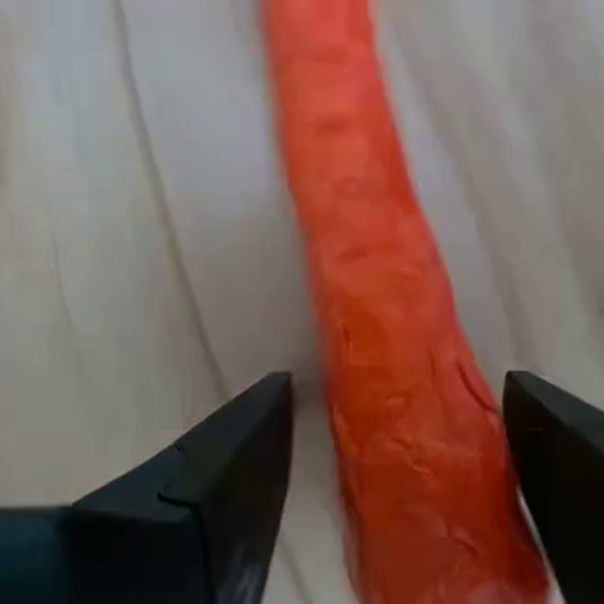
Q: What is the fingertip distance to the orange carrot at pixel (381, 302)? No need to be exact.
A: 1 inch
